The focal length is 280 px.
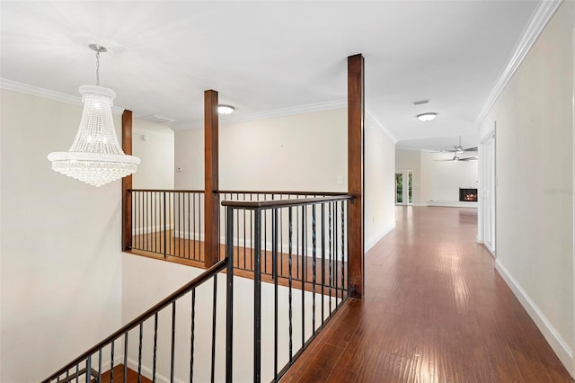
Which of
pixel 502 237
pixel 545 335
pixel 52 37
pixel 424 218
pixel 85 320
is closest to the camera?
pixel 545 335

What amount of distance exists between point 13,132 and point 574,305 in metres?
5.54

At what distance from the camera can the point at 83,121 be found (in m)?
2.51

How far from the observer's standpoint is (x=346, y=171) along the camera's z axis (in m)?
4.12

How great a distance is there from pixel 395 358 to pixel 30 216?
4.50m

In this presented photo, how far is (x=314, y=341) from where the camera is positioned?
1943 millimetres

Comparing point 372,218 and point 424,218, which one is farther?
point 424,218

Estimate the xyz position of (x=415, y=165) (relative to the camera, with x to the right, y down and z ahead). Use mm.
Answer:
(5686, -1137, 12500)

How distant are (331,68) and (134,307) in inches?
182

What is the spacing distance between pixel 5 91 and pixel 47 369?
3.66 meters

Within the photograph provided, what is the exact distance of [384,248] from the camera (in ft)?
15.9

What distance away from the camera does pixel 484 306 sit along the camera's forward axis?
8.39 feet

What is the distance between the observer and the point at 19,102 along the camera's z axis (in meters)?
3.53

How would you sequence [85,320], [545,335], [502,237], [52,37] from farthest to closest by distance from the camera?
[85,320], [502,237], [52,37], [545,335]

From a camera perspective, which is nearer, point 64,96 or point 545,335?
point 545,335

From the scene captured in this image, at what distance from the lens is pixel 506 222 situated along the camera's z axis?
3.15 meters

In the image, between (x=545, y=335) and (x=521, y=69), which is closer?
(x=545, y=335)

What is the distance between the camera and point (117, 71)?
3094 millimetres

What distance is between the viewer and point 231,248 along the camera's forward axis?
1272mm

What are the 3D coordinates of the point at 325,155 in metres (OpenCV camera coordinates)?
(0.58, -0.55, 4.28)

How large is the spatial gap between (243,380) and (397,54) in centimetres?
401

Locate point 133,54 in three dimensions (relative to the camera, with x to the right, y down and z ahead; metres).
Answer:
(-1.47, -1.31, 2.68)

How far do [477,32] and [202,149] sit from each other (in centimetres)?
459
